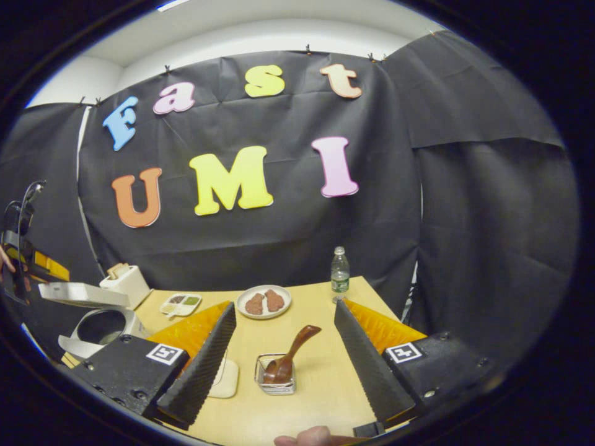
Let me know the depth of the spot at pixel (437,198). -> 76.0 cm.
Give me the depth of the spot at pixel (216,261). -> 83.1 cm.
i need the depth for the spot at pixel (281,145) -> 82.8 cm.
